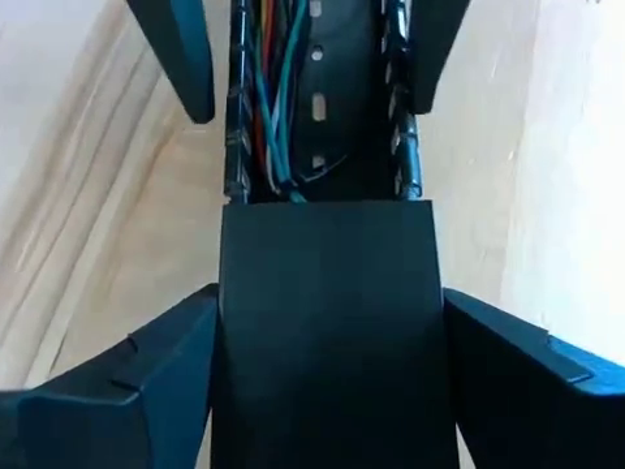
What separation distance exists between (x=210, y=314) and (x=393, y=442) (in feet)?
0.143

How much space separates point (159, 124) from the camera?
166 millimetres

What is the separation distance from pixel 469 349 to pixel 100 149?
0.493 feet

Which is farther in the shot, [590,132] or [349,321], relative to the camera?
[590,132]

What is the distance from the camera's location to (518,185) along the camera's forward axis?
154mm

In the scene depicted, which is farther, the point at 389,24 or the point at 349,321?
the point at 389,24

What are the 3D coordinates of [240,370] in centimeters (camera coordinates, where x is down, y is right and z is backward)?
(2.7, -1.4, -8.3)

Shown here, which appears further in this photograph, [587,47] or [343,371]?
[587,47]

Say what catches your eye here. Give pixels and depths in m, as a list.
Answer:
- flat black cover [328, 352]: 0.085 m

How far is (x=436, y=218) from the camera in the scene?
15.1 cm

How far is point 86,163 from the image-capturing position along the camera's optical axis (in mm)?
163

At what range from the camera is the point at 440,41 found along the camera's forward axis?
0.323 ft

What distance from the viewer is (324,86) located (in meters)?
0.120

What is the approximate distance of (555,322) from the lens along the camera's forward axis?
139 mm

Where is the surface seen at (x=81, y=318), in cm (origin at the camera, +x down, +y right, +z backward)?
(2.9, -8.1, -14.6)

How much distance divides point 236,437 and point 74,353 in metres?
0.091

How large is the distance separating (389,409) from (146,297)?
9.8 centimetres

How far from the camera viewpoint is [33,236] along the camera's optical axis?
15.5cm
